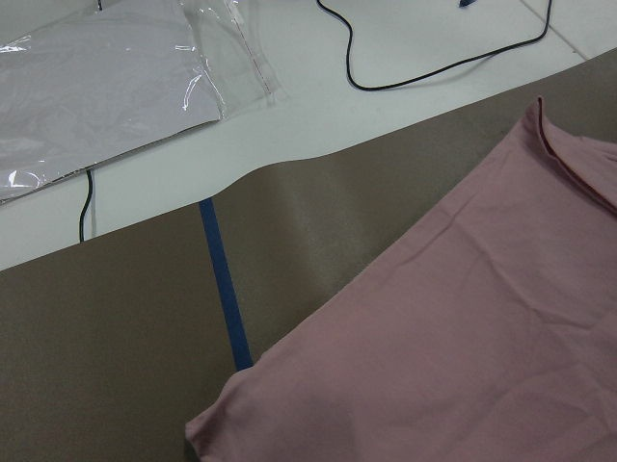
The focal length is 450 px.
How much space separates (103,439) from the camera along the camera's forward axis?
0.25m

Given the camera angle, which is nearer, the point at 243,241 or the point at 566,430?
the point at 566,430

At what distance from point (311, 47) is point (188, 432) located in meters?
0.48

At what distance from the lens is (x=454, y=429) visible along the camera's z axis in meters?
0.23

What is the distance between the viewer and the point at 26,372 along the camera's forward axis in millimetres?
280

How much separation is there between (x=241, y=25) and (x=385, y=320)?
505mm

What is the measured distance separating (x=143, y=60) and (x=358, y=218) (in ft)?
1.45

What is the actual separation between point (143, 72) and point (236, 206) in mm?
360

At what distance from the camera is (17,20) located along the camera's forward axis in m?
0.69

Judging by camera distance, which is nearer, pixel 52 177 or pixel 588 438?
pixel 588 438

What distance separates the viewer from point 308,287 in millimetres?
278

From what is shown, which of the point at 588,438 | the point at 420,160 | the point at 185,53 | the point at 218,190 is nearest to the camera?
the point at 588,438

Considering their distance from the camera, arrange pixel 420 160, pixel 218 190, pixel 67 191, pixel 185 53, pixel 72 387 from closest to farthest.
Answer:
pixel 72 387, pixel 420 160, pixel 218 190, pixel 67 191, pixel 185 53

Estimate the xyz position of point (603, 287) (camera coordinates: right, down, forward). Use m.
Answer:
(0.164, 0.030, 0.249)

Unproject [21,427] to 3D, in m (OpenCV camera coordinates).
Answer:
(-0.169, 0.114, 0.261)

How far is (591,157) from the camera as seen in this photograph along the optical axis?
0.29m

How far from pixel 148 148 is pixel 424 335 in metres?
0.40

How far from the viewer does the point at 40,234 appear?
476mm

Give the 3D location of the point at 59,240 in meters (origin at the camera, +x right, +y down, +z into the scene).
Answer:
(-0.261, 0.007, 0.468)

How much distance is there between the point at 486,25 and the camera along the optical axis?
540mm

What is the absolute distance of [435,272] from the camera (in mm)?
270

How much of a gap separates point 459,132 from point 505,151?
35mm

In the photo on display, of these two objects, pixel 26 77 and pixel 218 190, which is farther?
pixel 26 77
